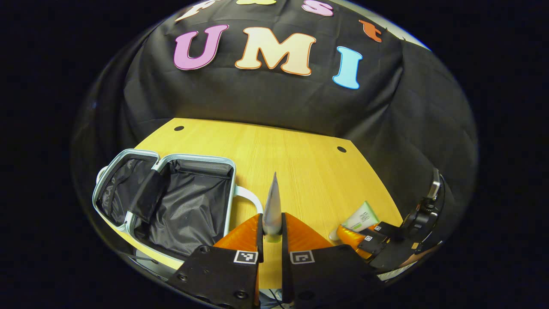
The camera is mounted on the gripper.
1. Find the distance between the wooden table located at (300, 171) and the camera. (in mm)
453mm
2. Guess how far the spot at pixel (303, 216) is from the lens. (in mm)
312mm
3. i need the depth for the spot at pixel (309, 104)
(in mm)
608mm
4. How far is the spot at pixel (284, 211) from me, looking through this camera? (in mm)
318mm
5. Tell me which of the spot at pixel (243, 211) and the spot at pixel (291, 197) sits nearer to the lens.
the spot at pixel (243, 211)
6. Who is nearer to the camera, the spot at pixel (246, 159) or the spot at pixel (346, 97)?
the spot at pixel (246, 159)
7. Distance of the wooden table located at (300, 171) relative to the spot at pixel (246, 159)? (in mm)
188mm
